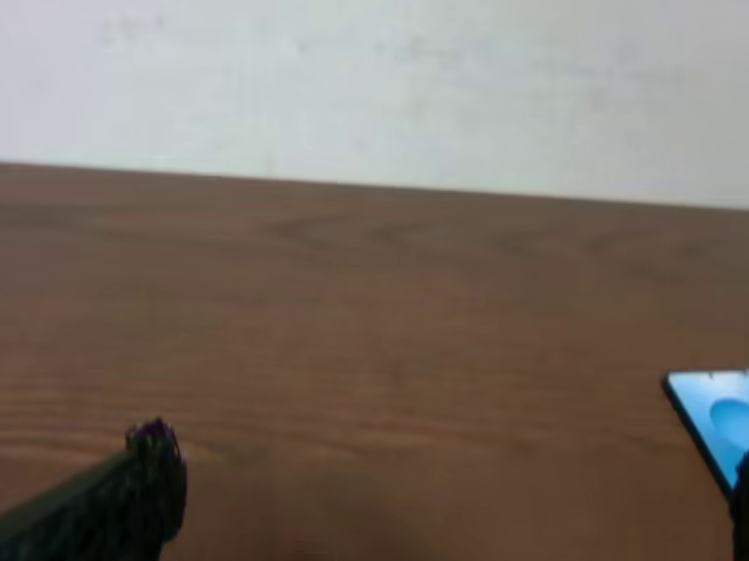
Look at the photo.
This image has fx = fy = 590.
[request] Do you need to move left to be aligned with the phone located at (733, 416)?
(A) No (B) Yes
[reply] (A)
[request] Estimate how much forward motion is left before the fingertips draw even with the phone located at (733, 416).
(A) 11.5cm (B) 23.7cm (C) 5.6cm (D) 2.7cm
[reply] (B)
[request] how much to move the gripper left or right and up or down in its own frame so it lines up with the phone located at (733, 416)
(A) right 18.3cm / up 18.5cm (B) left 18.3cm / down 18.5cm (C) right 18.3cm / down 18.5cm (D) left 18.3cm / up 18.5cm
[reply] (C)
